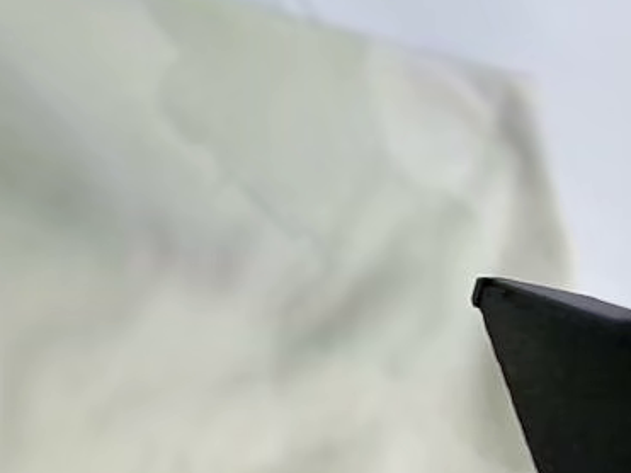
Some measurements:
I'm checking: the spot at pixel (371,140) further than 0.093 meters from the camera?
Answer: yep
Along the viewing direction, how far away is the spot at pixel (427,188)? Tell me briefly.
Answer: That's 0.247 meters.
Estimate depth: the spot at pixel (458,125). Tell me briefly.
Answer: Roughly 0.269 meters from the viewpoint.
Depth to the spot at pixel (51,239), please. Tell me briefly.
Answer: Close to 0.144 meters.
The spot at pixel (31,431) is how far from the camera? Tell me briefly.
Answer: Close to 0.132 meters.
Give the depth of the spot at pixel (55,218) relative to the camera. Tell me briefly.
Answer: 0.146 meters from the camera.
